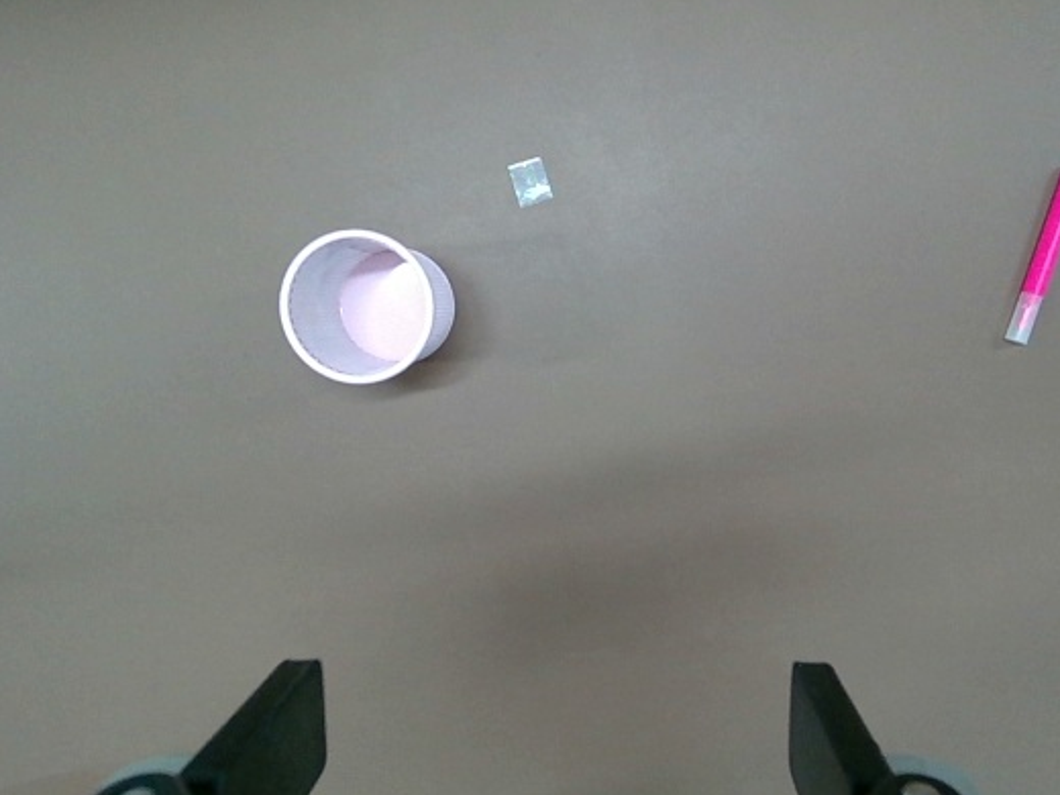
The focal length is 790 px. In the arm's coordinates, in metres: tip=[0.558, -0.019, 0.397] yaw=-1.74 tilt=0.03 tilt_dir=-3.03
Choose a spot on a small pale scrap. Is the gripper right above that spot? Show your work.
Small pale scrap: at (533, 184)
Going straight down, the gripper lands at: (590, 402)
Gap right in the image ≈ -0.037 m
Gap up in the image ≈ 0.153 m
Image right, in the arm's axes = (cos(yaw), sin(yaw)) = (cos(-1.74), sin(-1.74)) = (-0.168, -0.986)
Image up, in the arm's axes = (-sin(yaw), cos(yaw)) = (0.986, -0.168)
Move = gap right · image right + gap up · image up = -0.037 · (-0.168, -0.986) + 0.153 · (0.986, -0.168) = (0.157, 0.011) m
Goal = tip + move = (0.558, -0.019) + (0.157, 0.011) = (0.715, -0.008) m
Distance to move = √(0.157² + 0.011²) = 0.157 m
Lined up (within 0.02 m)? 0.157 ≥ 0.02, so no
